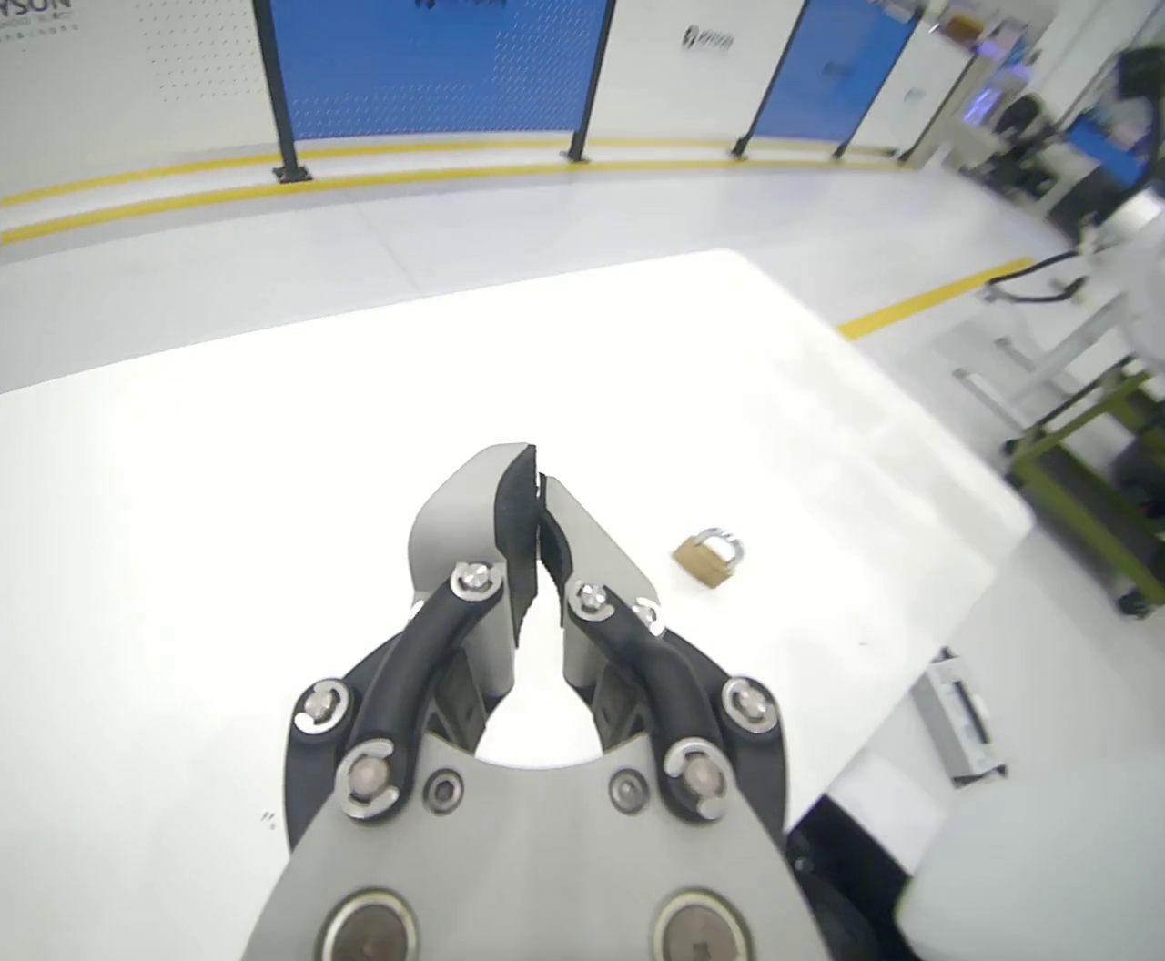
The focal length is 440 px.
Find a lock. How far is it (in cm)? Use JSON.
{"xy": [709, 557], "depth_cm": 35.2}
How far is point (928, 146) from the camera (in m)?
3.782
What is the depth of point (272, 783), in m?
0.240
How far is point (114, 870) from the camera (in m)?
0.200
